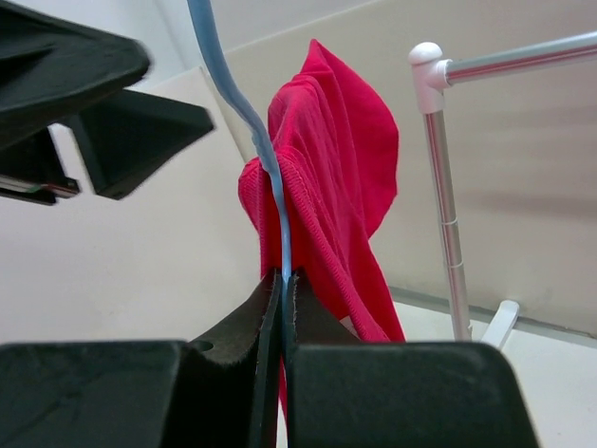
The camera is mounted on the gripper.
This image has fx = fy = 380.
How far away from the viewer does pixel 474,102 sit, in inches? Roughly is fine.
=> 21 in
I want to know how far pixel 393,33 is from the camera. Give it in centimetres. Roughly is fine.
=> 56 cm
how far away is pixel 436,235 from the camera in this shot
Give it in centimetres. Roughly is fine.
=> 70 cm
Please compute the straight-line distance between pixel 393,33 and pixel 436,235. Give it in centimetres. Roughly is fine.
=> 36 cm
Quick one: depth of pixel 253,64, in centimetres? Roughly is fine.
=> 76 cm
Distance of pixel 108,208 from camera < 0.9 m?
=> yes
